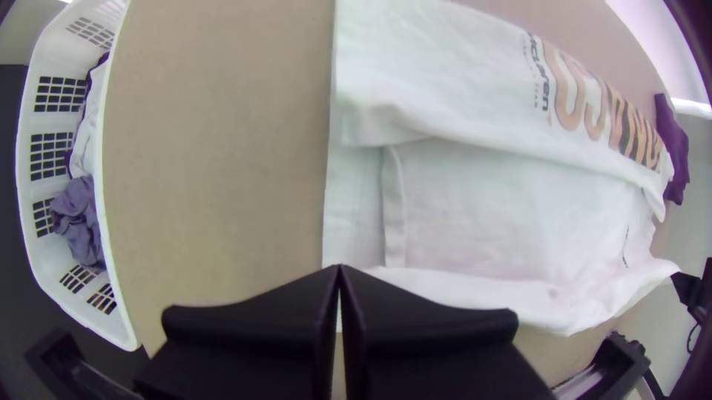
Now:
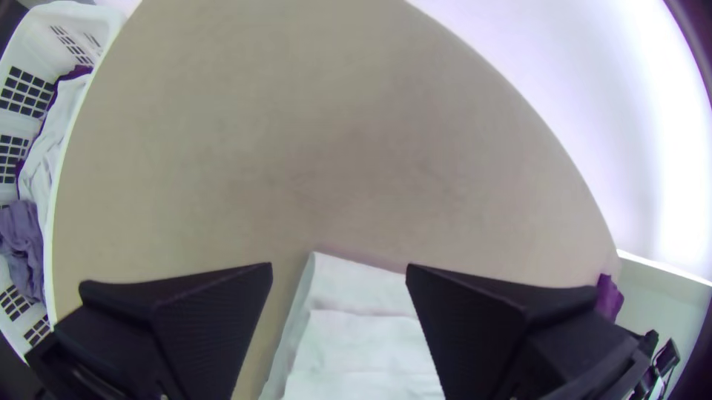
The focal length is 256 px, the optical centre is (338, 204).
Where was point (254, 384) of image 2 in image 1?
[315, 160]
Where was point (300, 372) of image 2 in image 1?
[353, 74]
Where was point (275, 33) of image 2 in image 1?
out of view
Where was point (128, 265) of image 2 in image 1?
[176, 74]
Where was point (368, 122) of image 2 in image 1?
out of view
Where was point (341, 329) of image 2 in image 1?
[384, 35]
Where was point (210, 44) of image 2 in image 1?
out of view
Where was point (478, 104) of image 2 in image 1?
out of view
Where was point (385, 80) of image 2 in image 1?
out of view
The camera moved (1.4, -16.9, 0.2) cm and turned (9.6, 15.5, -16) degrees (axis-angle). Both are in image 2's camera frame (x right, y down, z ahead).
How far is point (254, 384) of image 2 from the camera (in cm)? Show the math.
In image 1: (315, 160)
Lens distortion: too large to triangulate
Estimated depth: about 17.3 cm
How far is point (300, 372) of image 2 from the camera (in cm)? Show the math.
In image 1: (353, 74)
Lens distortion: too large to triangulate
Estimated depth: about 14.8 cm
